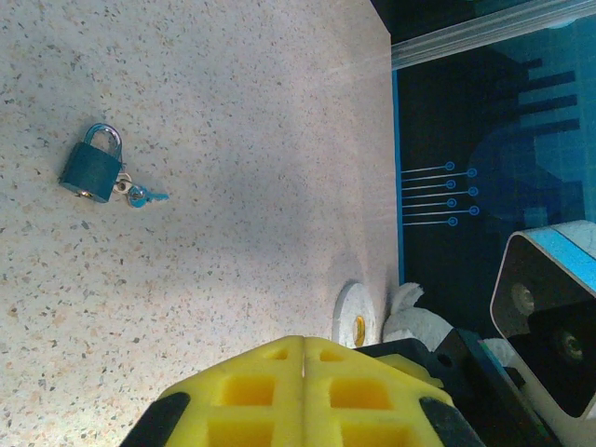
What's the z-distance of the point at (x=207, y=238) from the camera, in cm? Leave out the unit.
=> 27
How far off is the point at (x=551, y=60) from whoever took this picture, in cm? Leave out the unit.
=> 64
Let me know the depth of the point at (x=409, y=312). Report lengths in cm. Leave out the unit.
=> 58
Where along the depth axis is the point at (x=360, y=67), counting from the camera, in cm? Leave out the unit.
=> 57
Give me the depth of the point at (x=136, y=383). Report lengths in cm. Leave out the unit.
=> 21
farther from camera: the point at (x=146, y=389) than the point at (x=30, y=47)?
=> Yes
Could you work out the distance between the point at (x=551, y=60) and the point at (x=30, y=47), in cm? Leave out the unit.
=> 77
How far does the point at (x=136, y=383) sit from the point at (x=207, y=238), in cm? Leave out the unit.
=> 10
